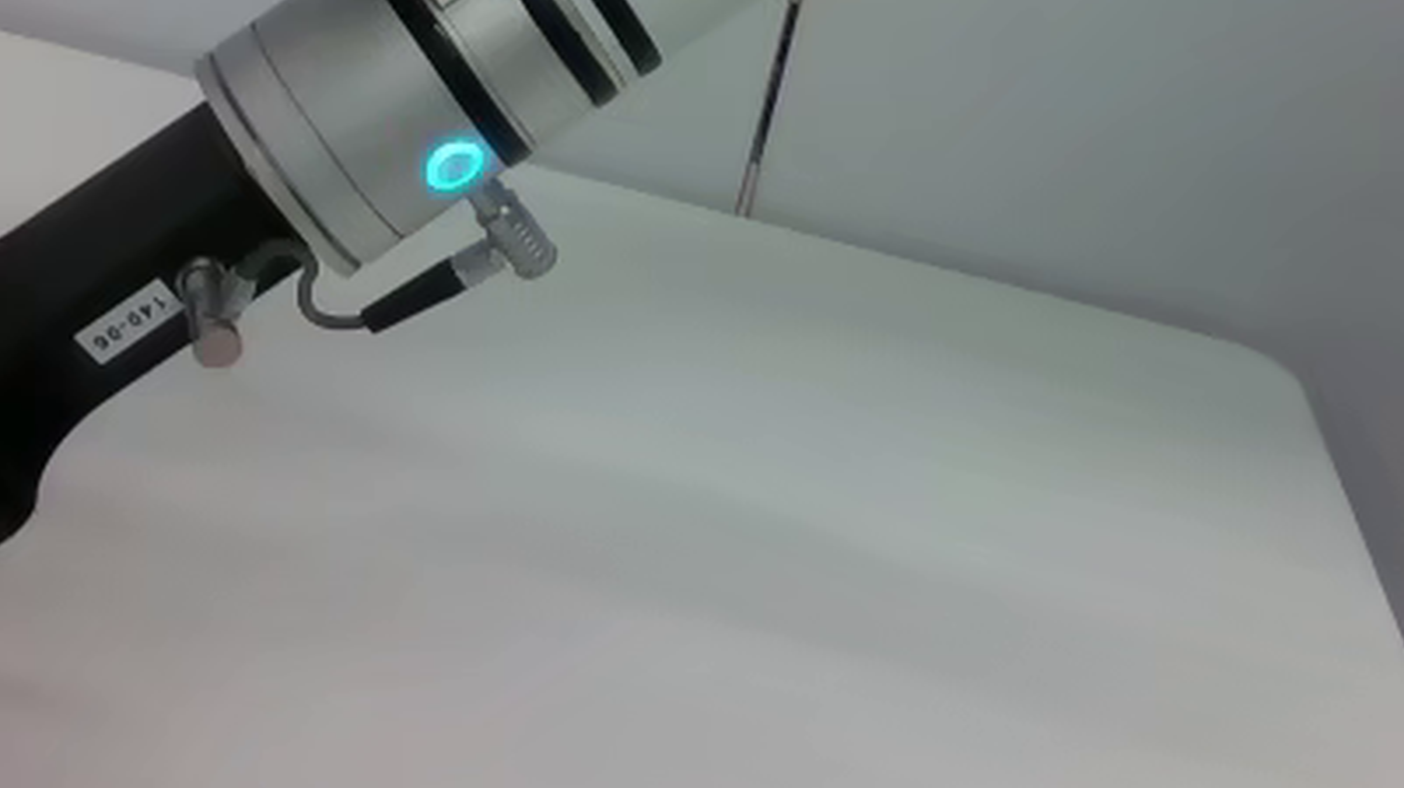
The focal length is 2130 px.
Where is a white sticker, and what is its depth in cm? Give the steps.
Pixel: (152, 306)
Opposite edges: (89, 349), (171, 294)
Span in the image = sqrt((171 - 89)**2 + (349 - 294)**2) = 99 px
Real span ~ 1.9 cm
Distance = focal length * real span / span in the image = 2130 * 1.9 / 99 = 40.9 cm
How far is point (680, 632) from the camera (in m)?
0.538
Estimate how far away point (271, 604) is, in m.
0.508
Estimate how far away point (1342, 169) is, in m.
0.803
